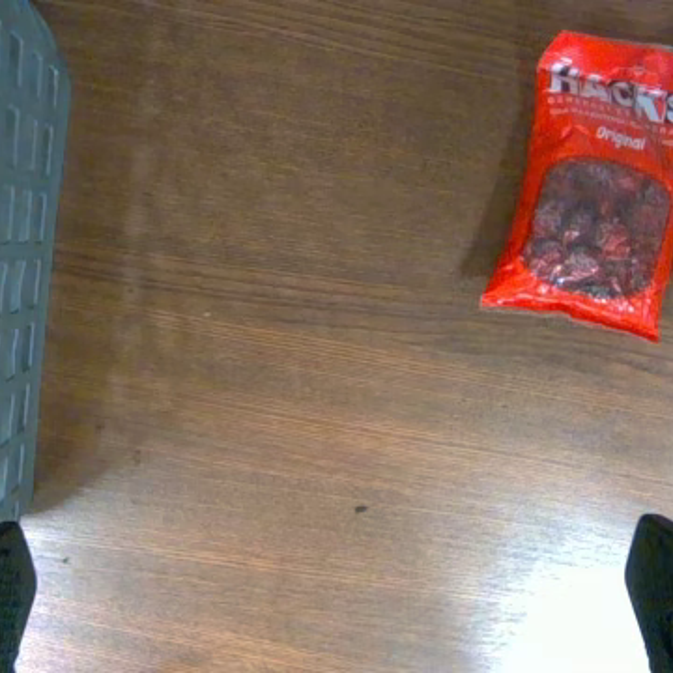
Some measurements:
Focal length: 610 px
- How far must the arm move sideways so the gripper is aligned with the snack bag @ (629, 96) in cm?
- Right 16.9 cm
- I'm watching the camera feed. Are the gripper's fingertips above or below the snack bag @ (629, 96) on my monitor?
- Below
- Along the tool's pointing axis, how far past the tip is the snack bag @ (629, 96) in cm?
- 30.1 cm
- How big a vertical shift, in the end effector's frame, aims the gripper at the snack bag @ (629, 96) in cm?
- Up 4.5 cm
